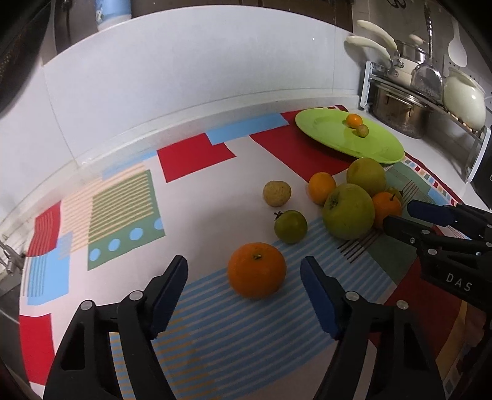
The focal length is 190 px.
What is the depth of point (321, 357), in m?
0.095
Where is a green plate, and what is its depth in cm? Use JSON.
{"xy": [325, 125], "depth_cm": 32.0}
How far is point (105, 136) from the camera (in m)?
0.230
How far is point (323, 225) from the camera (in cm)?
17.4
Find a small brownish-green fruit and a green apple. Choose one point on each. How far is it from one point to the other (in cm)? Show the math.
Small brownish-green fruit: at (277, 192), depth ≈ 18.0 cm
Green apple: at (349, 209), depth ≈ 13.4 cm
Offset across the image ≈ 5.4 cm
Depth offset = 18.0 - 13.4 = 4.6 cm
Straight-line distance = √(offset across the image² + depth offset²) = √(5.4² + 4.6²) = 7.1 cm
